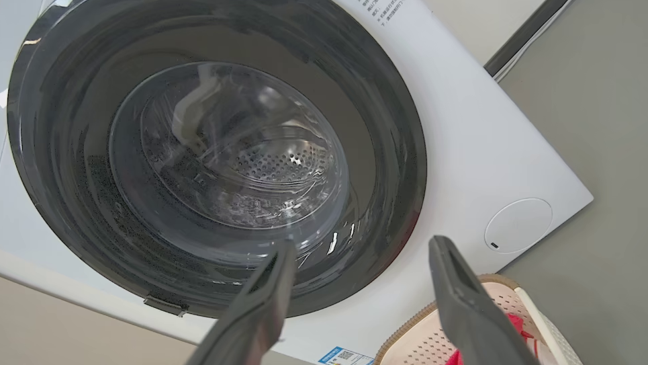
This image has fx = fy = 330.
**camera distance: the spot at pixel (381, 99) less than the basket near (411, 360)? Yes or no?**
Yes.

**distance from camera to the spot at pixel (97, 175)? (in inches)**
17.9 in.

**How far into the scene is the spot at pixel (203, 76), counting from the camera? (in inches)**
16.8 in.

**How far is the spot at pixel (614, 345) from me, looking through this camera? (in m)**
0.381 m.

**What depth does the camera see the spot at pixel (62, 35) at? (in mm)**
353 mm.

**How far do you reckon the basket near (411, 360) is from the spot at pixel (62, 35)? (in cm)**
65.1 cm.

